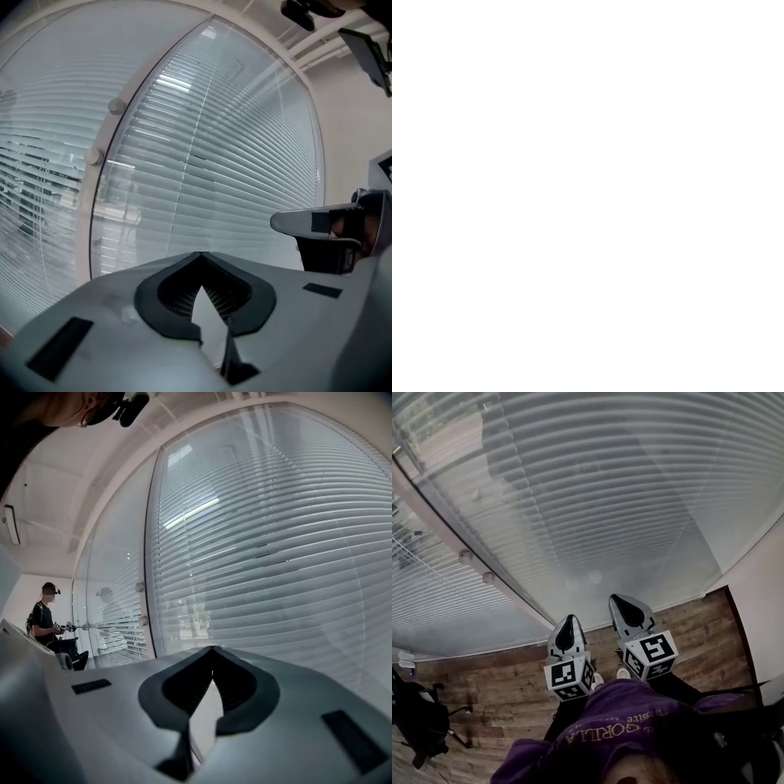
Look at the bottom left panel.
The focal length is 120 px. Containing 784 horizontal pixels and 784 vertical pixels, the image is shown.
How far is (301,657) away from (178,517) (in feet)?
1.64

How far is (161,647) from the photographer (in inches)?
13.65

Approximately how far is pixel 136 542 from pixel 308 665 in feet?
2.25

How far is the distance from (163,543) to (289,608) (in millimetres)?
401

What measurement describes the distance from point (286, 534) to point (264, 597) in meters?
0.14

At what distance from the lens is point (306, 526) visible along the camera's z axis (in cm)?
15.6

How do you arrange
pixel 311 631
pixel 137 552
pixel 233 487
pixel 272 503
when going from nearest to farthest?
pixel 311 631
pixel 272 503
pixel 233 487
pixel 137 552

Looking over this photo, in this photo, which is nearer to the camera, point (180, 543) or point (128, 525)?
point (180, 543)

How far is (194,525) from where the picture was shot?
0.32m

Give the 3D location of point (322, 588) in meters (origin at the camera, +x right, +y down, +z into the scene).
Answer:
(0.233, 0.001, 0.139)

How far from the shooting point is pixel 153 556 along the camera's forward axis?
39.9 cm

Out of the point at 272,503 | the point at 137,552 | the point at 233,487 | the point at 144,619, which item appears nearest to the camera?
the point at 272,503

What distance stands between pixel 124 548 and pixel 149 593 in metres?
0.35

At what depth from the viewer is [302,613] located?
0.16m

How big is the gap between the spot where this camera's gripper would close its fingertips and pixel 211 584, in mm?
178

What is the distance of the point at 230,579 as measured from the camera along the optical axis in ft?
0.81

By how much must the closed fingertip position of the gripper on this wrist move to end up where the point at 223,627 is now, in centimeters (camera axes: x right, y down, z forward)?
(4.9, 3.7, 13.9)

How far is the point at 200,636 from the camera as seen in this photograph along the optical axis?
0.28 m

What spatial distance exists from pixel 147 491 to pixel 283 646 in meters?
0.81

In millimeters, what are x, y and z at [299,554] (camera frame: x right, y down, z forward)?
(199, -67, 168)

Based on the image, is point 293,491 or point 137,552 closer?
point 293,491

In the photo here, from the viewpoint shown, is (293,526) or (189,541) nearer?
(293,526)

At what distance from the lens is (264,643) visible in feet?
0.63

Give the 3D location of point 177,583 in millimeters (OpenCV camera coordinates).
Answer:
(-54, -12, 331)

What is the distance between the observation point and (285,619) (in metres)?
0.17

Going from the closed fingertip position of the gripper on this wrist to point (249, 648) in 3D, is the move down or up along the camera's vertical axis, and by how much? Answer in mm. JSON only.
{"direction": "down", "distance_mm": 77}

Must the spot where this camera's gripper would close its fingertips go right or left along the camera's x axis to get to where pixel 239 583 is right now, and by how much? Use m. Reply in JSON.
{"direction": "right", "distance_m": 0.082}
